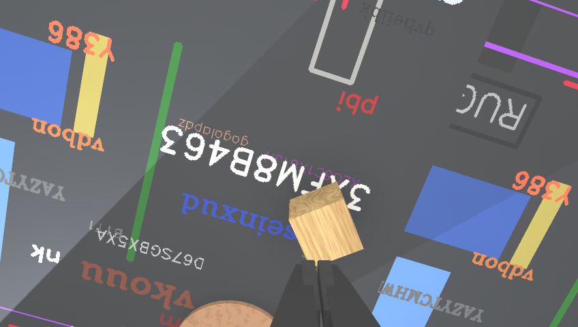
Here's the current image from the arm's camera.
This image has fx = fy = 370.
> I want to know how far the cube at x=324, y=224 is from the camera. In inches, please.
Roughly 9.3 inches from the viewpoint.
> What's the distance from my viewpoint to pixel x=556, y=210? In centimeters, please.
The depth is 27.0 centimeters.
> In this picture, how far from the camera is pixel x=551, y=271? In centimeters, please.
It's roughly 28.3 centimeters from the lens.
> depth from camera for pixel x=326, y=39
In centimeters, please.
Close to 24.2 centimeters.
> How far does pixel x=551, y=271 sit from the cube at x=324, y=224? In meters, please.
Somewhere around 0.188 meters.
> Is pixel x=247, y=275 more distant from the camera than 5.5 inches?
Yes.
